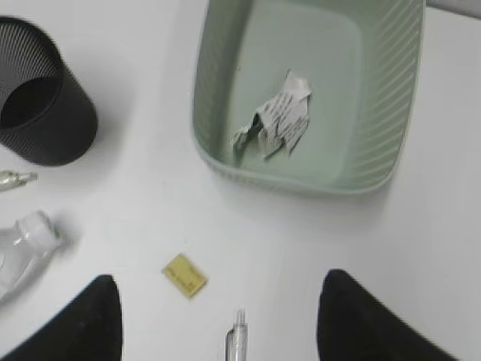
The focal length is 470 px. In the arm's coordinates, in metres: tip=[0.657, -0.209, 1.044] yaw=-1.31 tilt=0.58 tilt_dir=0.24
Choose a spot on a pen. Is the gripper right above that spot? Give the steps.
Pen: at (237, 337)
Going straight down, the gripper lands at: (213, 290)
Gap right in the image ≈ 0.018 m
Gap up in the image ≈ -0.037 m
Image right, in the arm's axes = (cos(yaw), sin(yaw)) = (cos(-1.31), sin(-1.31)) = (0.258, -0.966)
Image up, in the arm's axes = (-sin(yaw), cos(yaw)) = (0.966, 0.258)
Move = gap right * image right + gap up * image up = 0.018 * (0.258, -0.966) + (-0.037) * (0.966, 0.258) = (-0.031, -0.027) m
New position = tip + move = (0.657, -0.209) + (-0.031, -0.027) = (0.626, -0.236) m
Length of the move = sqrt((-0.031)^2 + (-0.027)^2) = 0.041 m
Lined up (within 0.02 m)? 0.041 >= 0.02, so no
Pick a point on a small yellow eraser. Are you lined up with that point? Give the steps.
Small yellow eraser: at (185, 276)
Going straight down, the gripper lands at: (213, 290)
Gap right in the image ≈ -0.023 m
Gap up in the image ≈ 0.011 m
Image right, in the arm's axes = (cos(yaw), sin(yaw)) = (cos(-1.31), sin(-1.31)) = (0.258, -0.966)
Image up, in the arm's axes = (-sin(yaw), cos(yaw)) = (0.966, 0.258)
Move = gap right * image right + gap up * image up = -0.023 * (0.258, -0.966) + 0.011 * (0.966, 0.258) = (0.005, 0.025) m
New position = tip + move = (0.657, -0.209) + (0.005, 0.025) = (0.662, -0.184) m
Length of the move = sqrt(0.005^2 + 0.025^2) = 0.025 m
Lined up (within 0.02 m)? 0.025 >= 0.02, so no
